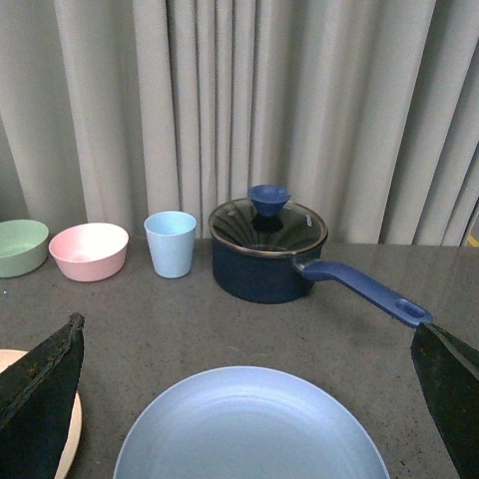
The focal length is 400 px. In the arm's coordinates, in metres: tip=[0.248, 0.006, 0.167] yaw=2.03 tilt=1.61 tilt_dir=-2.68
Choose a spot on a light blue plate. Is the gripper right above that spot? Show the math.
Light blue plate: pixel (251, 430)
Going straight down, the gripper lands: below the image
Gap right in the image ≈ 0.022 m
Gap up in the image ≈ 0.172 m
Image right, in the arm's axes = (cos(yaw), sin(yaw)) = (cos(2.03), sin(2.03)) = (-0.443, 0.896)
Image up, in the arm's axes = (-sin(yaw), cos(yaw)) = (-0.896, -0.443)
Move = gap right * image right + gap up * image up = 0.022 * (-0.443, 0.896) + 0.172 * (-0.896, -0.443) = (-0.164, -0.056) m
Goal = tip + move = (0.248, 0.006) + (-0.164, -0.056) = (0.084, -0.050) m
Length of the move = sqrt((-0.164)^2 + (-0.056)^2) = 0.173 m
Lined up (within 0.02 m)? 0.173 >= 0.02, so no
